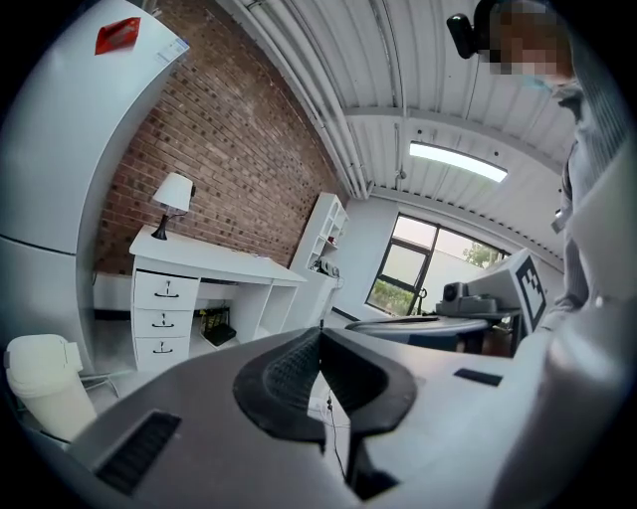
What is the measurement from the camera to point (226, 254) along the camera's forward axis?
1036 millimetres

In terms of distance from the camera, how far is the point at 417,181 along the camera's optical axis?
7.985 ft

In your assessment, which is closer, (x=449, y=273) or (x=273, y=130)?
(x=273, y=130)

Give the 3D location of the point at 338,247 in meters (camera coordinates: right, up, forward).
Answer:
(0.449, 0.140, 3.296)

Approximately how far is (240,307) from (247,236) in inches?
28.94

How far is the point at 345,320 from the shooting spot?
2.88 meters

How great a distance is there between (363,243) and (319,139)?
219.3 cm

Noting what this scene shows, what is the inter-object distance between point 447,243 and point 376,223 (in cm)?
172.9

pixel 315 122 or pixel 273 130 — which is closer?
pixel 273 130

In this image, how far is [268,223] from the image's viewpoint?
66.70 inches

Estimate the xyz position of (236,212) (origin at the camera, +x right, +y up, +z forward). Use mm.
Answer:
(-786, 394, 1305)

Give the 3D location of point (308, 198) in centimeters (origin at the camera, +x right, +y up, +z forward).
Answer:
(-15.9, 82.8, 217.0)

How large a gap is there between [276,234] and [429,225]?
3.36 metres

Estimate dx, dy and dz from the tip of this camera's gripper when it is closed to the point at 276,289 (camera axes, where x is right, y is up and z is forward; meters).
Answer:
(-0.424, -0.306, 1.309)

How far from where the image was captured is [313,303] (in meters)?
2.01

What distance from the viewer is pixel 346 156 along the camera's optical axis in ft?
6.89

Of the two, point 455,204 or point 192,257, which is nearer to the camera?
point 192,257

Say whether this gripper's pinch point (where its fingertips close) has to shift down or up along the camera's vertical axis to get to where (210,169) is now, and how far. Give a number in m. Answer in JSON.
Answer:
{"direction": "up", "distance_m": 0.725}

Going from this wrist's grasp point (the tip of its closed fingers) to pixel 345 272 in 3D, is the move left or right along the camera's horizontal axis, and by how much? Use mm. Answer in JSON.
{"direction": "right", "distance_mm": 588}

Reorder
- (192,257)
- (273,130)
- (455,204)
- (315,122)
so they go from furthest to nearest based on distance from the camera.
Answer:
(455,204), (315,122), (273,130), (192,257)

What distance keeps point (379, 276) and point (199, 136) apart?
3.66 metres

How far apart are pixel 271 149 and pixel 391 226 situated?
278.5cm

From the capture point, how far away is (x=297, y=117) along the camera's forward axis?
1416 millimetres

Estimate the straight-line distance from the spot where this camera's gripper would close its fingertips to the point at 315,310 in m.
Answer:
2.10

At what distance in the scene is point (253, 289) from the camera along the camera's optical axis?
118.3 centimetres

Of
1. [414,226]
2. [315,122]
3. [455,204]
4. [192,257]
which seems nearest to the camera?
[192,257]

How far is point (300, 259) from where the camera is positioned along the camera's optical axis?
2.21 m
